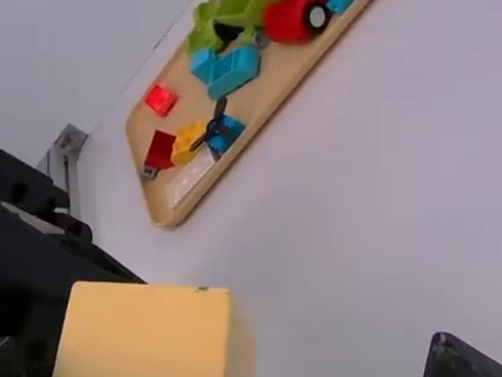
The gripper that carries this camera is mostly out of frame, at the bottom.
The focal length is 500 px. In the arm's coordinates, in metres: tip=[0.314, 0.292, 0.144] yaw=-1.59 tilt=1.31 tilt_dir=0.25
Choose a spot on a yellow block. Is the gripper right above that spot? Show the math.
Yellow block: at (147, 336)
Where the gripper would land: (225, 363)
Gap right in the picture ≈ -0.004 m
Gap up in the picture ≈ 0.001 m
Picture right, in the arm's axes = (cos(yaw), sin(yaw)) = (cos(-1.59), sin(-1.59)) = (-0.019, -1.000)
Picture up, in the arm's axes = (-sin(yaw), cos(yaw)) = (1.000, -0.019)
Move = gap right × picture right + gap up × picture up = -0.004 × (-0.019, -1.000) + 0.001 × (1.000, -0.019) = (0.001, 0.004) m
Target = tip + move = (0.314, 0.292) + (0.001, 0.004) = (0.315, 0.296) m
Length of the move = √(0.001² + 0.004²) = 0.004 m
Lined up (within 0.02 m)? 0.004 < 0.02, so yes
